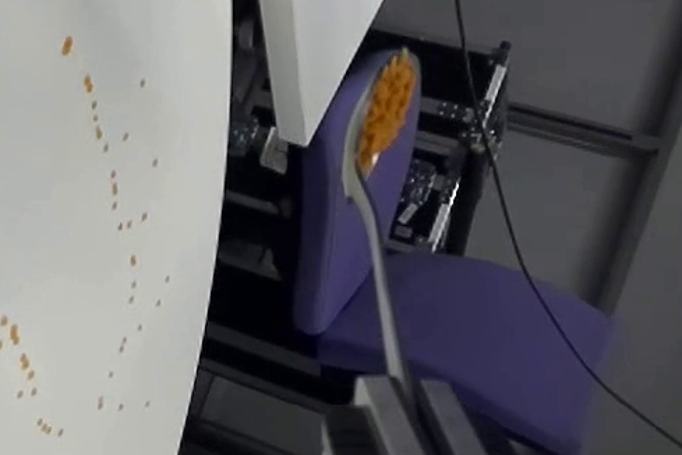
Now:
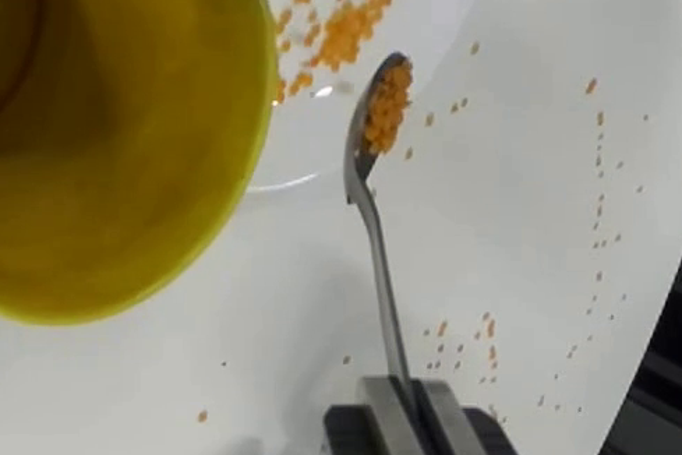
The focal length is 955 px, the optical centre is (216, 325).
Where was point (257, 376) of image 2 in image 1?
out of view
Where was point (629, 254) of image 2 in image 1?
[161, 233]
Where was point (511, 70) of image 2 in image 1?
out of view
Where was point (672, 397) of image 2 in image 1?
[264, 371]
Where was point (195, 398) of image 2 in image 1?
out of view
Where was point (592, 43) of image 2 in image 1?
out of view
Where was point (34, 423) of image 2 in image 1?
out of view
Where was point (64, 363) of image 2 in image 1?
out of view
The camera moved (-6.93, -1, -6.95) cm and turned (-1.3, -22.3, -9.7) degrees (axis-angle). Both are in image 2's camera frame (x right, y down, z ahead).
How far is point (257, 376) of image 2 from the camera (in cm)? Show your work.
In image 1: out of view, so can't triangulate
Depth by eye ~ 41.1 cm
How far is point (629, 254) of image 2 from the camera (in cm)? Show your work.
In image 1: (161, 233)
Lens distortion: small
With the camera's turn undone = (161, 233) rotated by (1.3, 22.3, 9.7) degrees = (563, 229)
Parallax in x = 563 - 629 = -66 px
Pixels from centre = 563 - 216 = 347 px
Depth = (focal length * move right - pixels from centre * move ahead) / parallax = (955 * (-6.93) - 347 * (-6.95)) / (-66) = (-6618.15 - (-2411.65)) / (-66) = -4206.5 / (-66) = 63.7 cm
